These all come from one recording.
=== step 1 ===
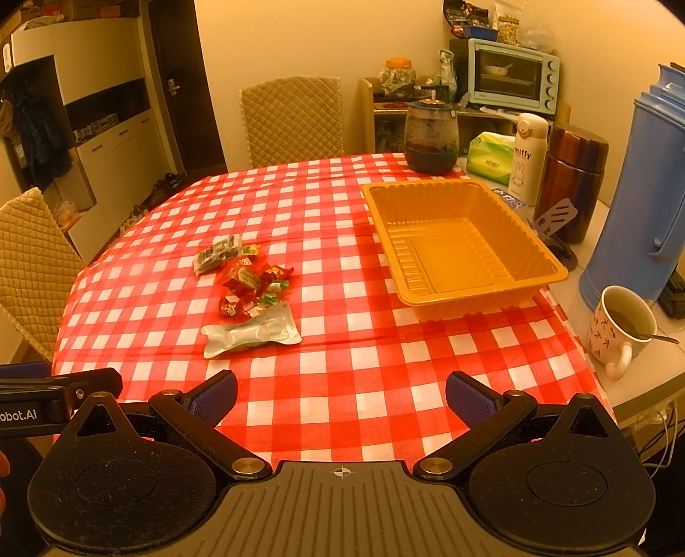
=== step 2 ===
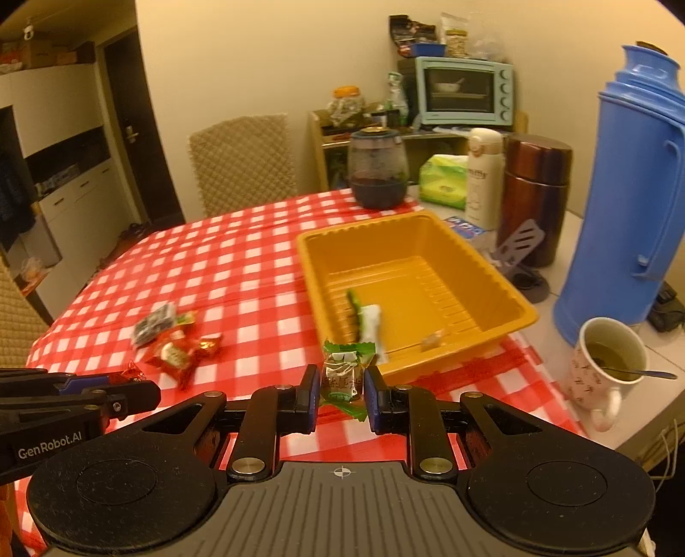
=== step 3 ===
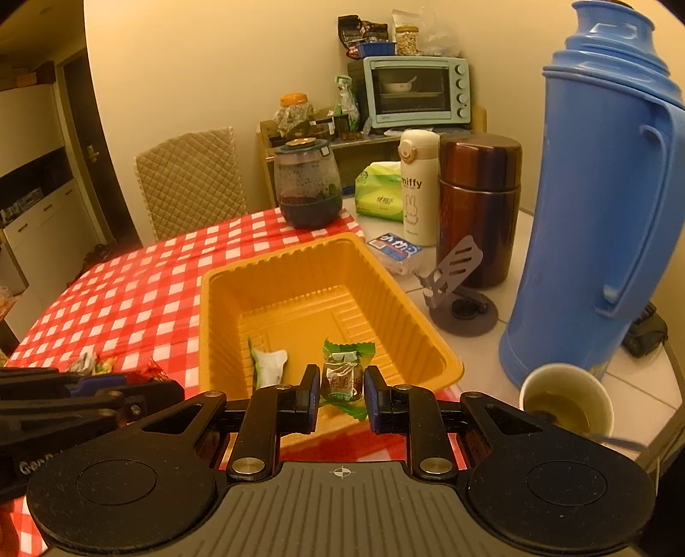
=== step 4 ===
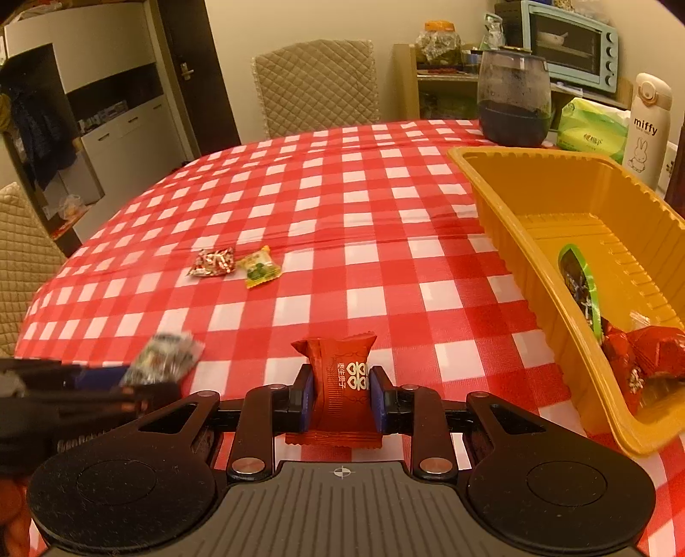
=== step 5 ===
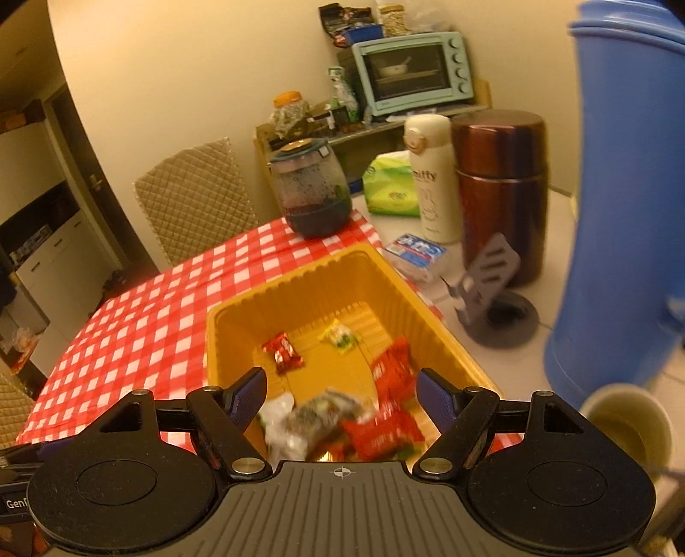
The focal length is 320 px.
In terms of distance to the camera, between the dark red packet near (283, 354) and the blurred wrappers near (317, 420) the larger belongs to the dark red packet.
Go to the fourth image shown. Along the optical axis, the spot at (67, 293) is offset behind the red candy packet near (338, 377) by 180mm.
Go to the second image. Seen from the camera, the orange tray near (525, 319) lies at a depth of 276mm.
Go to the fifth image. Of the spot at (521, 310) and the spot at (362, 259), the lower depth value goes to the spot at (521, 310).
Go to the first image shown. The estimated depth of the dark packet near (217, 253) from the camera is 459mm.
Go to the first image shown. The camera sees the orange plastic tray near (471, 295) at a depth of 302mm.
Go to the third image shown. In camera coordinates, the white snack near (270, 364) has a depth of 321mm.
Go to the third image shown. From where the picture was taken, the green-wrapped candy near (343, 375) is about 140mm away.
